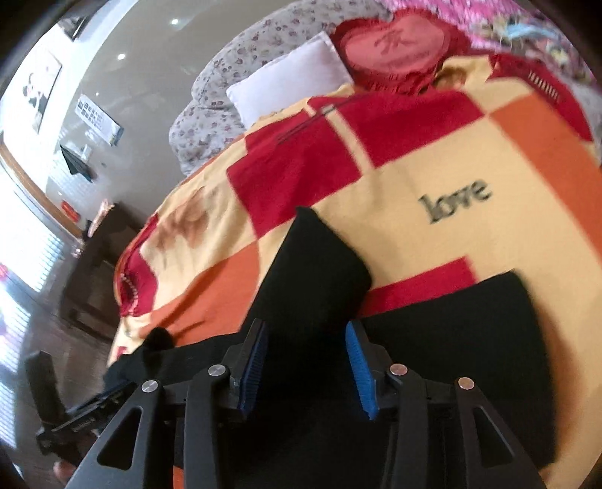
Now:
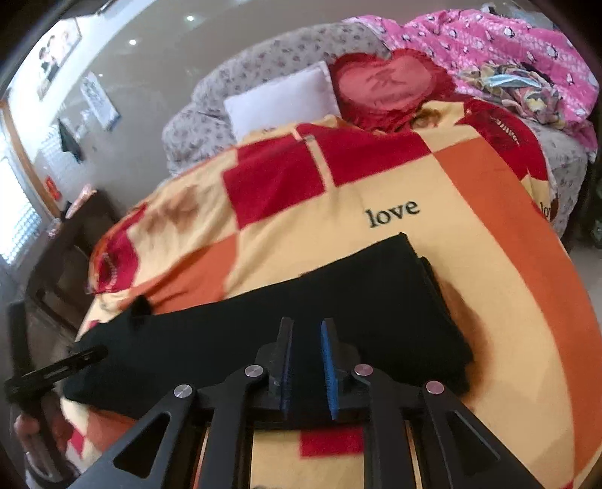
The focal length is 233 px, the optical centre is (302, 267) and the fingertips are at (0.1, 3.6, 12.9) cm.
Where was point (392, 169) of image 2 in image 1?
[443, 139]
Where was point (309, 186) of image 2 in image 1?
[338, 171]
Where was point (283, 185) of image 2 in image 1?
[303, 175]
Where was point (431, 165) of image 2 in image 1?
[490, 131]
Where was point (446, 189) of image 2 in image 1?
[516, 161]
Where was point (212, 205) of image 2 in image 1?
[221, 211]
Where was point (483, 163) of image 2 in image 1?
[548, 126]
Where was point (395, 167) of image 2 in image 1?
[446, 136]
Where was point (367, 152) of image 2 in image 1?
[406, 118]
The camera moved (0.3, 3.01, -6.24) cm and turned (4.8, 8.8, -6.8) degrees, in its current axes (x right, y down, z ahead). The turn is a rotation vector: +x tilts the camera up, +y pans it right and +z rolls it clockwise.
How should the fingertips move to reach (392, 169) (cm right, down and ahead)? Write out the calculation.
Match in image 1: (443, 139)
Lens distortion: too large to triangulate
Depth by eye ≈ 23.7 cm
Right of the camera ≈ 10.4 cm
Down from the camera ≈ -11.2 cm
Offset = (right, down, depth) − fingertips = (10.4, -11.2, 23.7) − (0.1, 3.6, 12.9) = (10.3, -14.8, 10.8) cm
Between the fingers? no
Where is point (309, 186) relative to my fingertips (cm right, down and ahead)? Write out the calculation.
Match in image 1: (338, 171)
Lens distortion: too large to triangulate
Depth by eye ≈ 26.6 cm
Right of the camera ≈ 0.8 cm
Down from the camera ≈ -9.6 cm
Offset = (right, down, depth) − fingertips = (0.8, -9.6, 26.6) − (0.1, 3.6, 12.9) = (0.7, -13.2, 13.7) cm
Between the fingers? no
